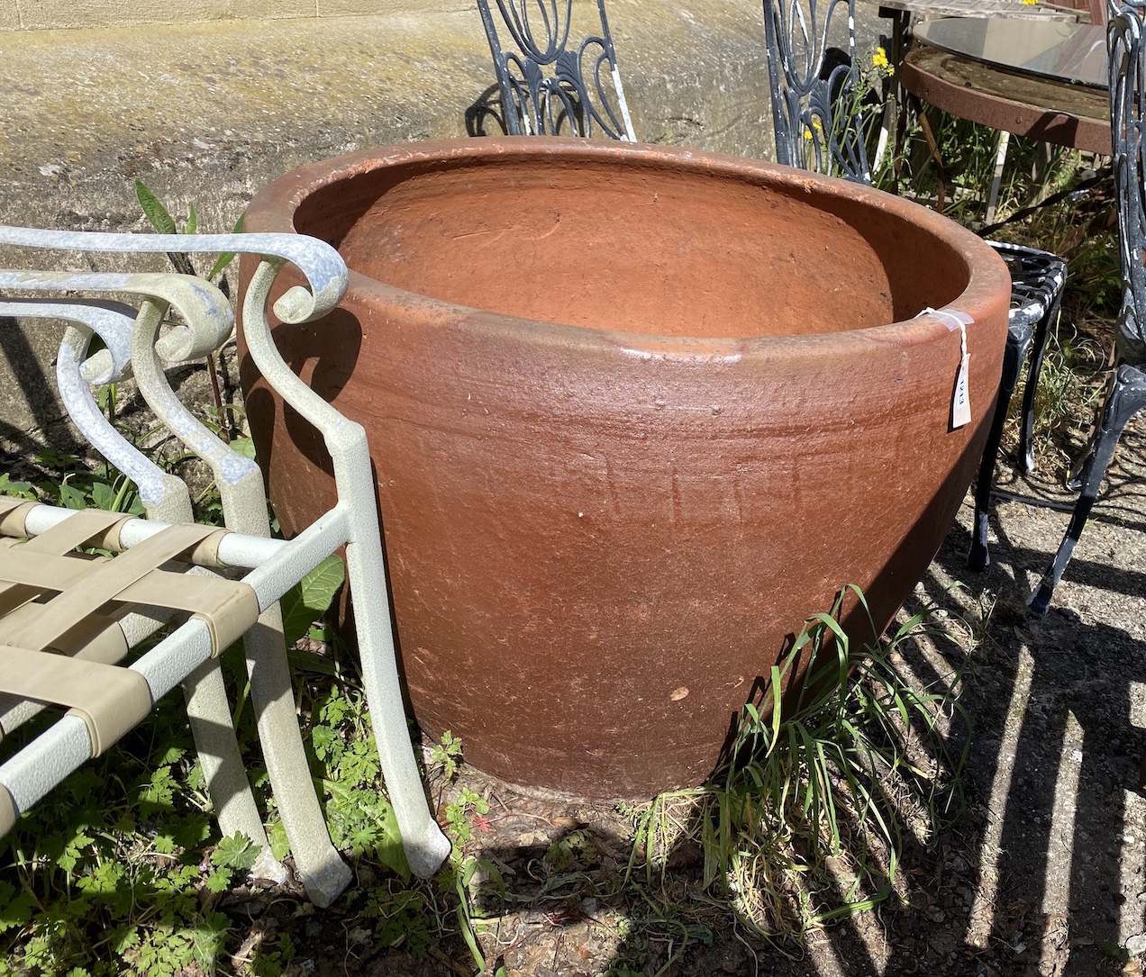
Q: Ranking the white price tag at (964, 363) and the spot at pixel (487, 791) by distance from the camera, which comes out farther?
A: spot at pixel (487, 791)
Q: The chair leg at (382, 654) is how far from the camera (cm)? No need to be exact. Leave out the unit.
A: 168
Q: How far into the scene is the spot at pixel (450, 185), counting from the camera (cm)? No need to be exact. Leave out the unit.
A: 208
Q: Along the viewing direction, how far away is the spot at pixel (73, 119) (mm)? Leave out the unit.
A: 2147
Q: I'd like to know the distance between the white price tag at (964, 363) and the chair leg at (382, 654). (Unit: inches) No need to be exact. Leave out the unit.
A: 27
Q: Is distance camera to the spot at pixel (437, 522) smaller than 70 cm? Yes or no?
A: No.
